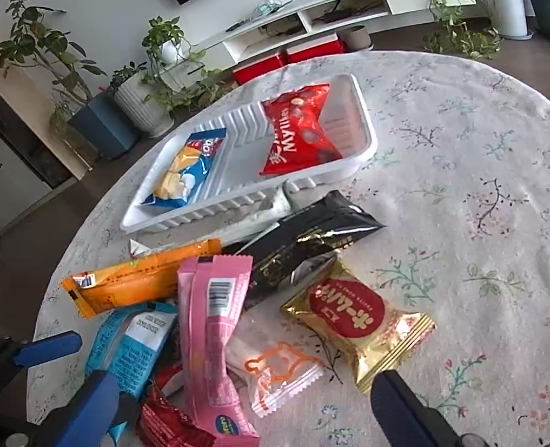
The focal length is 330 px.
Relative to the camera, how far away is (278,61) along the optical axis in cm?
200.3

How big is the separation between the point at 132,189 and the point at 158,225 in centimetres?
21.8

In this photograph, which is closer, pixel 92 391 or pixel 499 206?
pixel 92 391

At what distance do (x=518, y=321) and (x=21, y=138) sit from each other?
11.958 ft

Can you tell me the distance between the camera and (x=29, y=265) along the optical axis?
2.16 metres

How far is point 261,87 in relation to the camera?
0.54 meters

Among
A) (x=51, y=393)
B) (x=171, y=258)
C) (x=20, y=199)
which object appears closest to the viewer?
(x=171, y=258)

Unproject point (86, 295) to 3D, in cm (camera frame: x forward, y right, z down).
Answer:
(20.9, -13.6, 4.9)

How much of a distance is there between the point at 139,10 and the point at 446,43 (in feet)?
6.52

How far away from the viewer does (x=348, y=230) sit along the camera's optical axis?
21.7cm

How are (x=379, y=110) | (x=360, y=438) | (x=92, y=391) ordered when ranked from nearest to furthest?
1. (x=92, y=391)
2. (x=360, y=438)
3. (x=379, y=110)

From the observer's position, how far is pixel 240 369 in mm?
171

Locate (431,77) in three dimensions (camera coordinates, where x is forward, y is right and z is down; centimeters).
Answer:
(35.3, 19.5, -18.9)

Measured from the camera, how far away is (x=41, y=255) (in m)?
2.11

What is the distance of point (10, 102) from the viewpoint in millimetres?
2157

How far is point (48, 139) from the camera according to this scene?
251.2 centimetres

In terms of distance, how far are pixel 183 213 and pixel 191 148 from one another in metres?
0.12

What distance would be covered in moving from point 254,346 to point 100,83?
269.3cm

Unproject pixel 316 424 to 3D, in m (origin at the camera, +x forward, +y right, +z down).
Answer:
(0.149, 0.024, 0.103)

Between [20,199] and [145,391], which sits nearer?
[145,391]

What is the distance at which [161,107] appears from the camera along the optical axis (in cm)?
222.4

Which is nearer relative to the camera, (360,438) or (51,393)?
(360,438)

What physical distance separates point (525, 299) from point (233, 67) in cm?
224.5
